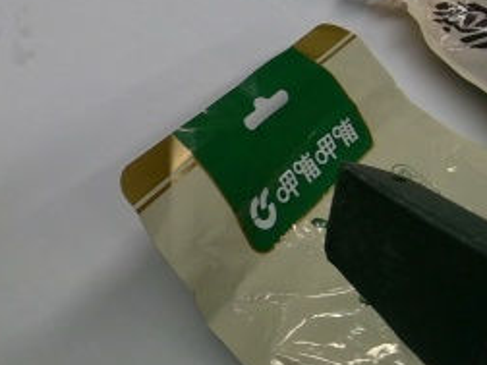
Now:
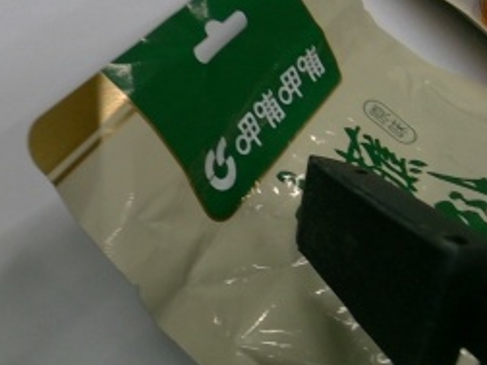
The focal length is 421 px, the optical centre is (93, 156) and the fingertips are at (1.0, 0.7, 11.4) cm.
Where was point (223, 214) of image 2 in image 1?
[264, 248]
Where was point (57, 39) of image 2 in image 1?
[136, 103]
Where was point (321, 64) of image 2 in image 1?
[355, 132]
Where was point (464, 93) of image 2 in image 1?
out of view
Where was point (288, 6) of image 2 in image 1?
[325, 86]
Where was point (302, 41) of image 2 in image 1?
[337, 113]
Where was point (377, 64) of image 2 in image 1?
[407, 134]
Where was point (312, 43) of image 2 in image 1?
[346, 115]
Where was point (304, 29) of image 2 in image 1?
[339, 104]
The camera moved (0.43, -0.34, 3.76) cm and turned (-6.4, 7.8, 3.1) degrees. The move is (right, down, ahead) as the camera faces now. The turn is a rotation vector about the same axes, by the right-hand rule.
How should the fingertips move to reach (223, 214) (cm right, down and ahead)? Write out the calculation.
In image 1: (264, 248)
Lens distortion: small
With the camera's turn undone = (264, 248) rotated by (6.4, -7.8, -3.1) degrees = (201, 189)
Disparity in y = 189 - 214 = -25 px
Pixels from centre = 189 - 156 = 33 px
Depth = (focal length * move down - pixels from centre * move ahead) / disparity = (421 * (-0.34) - 33 * 3.76) / (-25) = (-143.14 - 124.08) / (-25) = -267.22 / (-25) = 10.7 cm
Right of the camera = (x - centre x) * depth / focal length = (223 - 93) * 10.7 / 421 = 3.3 cm
Down from the camera = (y - centre y) * depth / focal length = (214 - 156) * 10.7 / 421 = 1.5 cm
From the fingertips = (right, down, depth) - fingertips = (3.3, 1.5, 10.7) - (1.0, 0.7, 11.4) = (2.3, 0.8, -0.7) cm
If I closed now, would that point be between the fingertips? maybe
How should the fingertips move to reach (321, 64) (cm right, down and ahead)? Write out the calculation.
In image 1: (355, 132)
Lens distortion: small
With the camera's turn undone = (355, 132) rotated by (6.4, -7.8, -3.1) degrees = (281, 76)
Disparity in x = 281 - 321 = -40 px
Pixels from centre = 281 - 93 = 188 px
Depth = (focal length * move right - pixels from centre * move ahead) / disparity = (421 * 0.43 - 188 * 3.76) / (-40) = (181.03 - 706.88) / (-40) = -525.85 / (-40) = 13.1 cm
Right of the camera = (x - centre x) * depth / focal length = (321 - 93) * 13.1 / 421 = 7.1 cm
Down from the camera = (y - centre y) * depth / focal length = (64 - 156) * 13.1 / 421 = -2.9 cm
From the fingertips = (right, down, depth) - fingertips = (7.1, -2.9, 13.1) - (1.0, 0.7, 11.4) = (6.1, -3.6, 1.7) cm
If I closed now, would that point be between the fingertips? no
